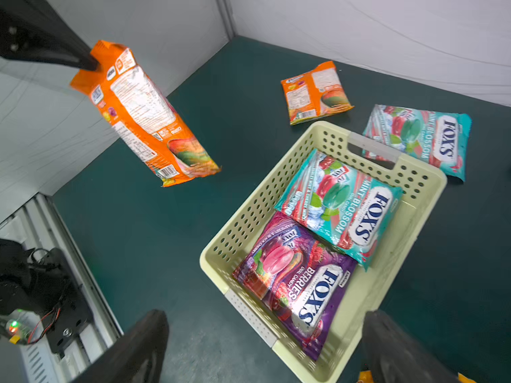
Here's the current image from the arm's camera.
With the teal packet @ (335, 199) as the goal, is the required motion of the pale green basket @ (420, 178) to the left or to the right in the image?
left

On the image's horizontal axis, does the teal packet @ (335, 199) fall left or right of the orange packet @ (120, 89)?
right

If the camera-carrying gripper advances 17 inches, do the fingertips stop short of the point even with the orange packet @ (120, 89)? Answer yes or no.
no

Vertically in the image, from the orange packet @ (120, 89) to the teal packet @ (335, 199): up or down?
down

